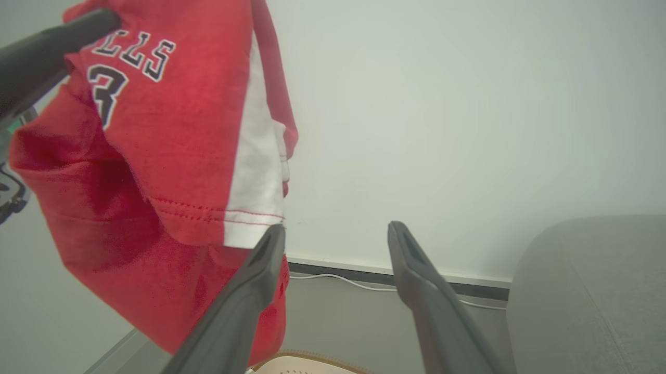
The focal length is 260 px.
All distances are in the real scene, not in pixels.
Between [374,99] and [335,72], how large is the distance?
0.109m

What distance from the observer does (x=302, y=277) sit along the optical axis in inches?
37.97

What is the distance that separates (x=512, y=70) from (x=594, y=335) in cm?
44.3

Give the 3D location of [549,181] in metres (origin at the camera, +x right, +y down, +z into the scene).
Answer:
(0.450, -0.053, 0.525)

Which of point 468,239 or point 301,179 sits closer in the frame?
point 468,239

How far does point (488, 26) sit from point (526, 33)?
6.4 cm

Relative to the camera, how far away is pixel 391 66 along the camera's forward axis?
0.543m

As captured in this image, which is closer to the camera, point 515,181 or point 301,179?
point 515,181

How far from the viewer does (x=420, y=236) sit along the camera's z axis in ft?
2.312

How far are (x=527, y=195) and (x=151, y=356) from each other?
43.37 inches

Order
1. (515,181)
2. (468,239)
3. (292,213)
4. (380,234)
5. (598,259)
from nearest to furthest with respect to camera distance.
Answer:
1. (598,259)
2. (515,181)
3. (468,239)
4. (380,234)
5. (292,213)

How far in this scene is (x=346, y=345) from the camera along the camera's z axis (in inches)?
27.01

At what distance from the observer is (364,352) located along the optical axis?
0.657 metres

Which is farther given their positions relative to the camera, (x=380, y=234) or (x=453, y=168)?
(x=380, y=234)

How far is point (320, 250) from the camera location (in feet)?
2.888

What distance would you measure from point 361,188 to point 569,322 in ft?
1.614

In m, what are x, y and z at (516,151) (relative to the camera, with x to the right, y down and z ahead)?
(0.379, -0.114, 0.524)

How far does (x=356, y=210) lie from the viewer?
0.746m

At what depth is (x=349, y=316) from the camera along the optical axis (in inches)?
30.41

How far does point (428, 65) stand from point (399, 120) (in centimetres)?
12.1

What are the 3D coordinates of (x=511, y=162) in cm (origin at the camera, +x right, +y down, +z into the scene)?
(37.6, -9.2, 53.7)

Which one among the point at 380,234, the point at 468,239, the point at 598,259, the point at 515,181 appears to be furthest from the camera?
the point at 380,234

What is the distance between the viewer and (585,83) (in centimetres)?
43.2
